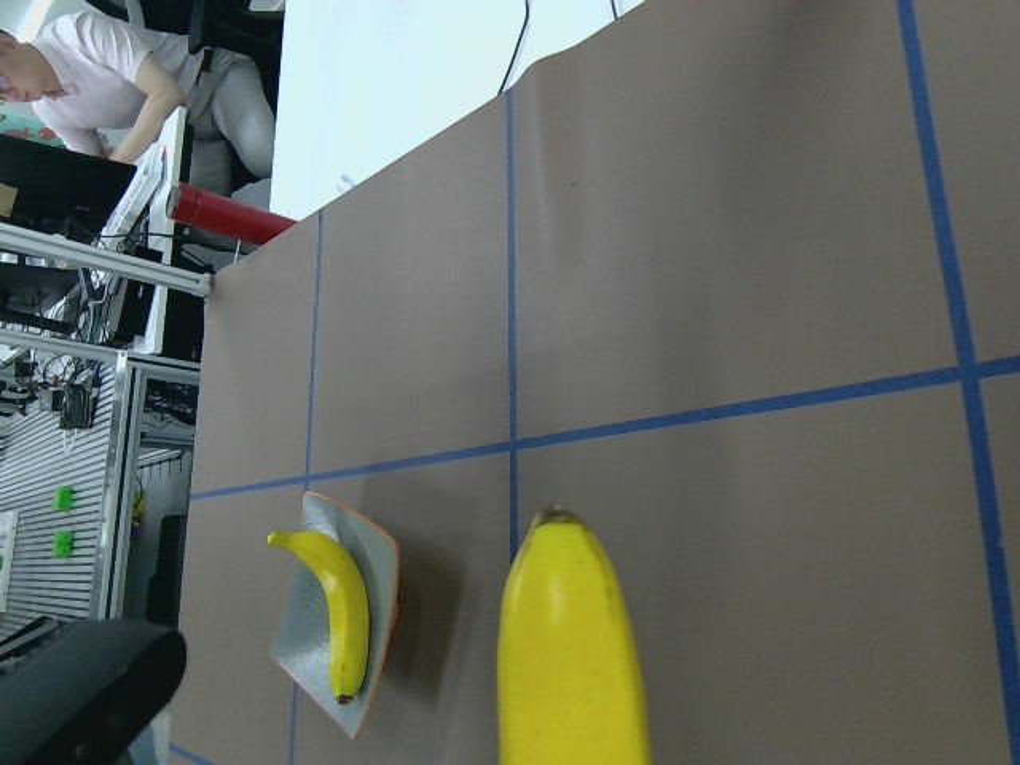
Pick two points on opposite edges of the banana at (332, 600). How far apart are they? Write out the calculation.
Real size ≈ 17.2 cm
Opposite edges: (303, 531), (364, 675)
Size in the image = sqrt((364 - 303)^2 + (675 - 531)^2) = 156 px
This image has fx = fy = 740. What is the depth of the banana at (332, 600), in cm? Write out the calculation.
Distance = focal length * real size / size in the image = 740 * 17.2 / 156 = 81.6 cm
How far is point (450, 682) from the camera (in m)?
0.748
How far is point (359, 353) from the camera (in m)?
0.969
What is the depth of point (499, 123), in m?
0.829
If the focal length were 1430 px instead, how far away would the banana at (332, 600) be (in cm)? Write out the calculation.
Distance = focal length * real size / size in the image = 1430 * 17.2 / 156 = 157.7 cm
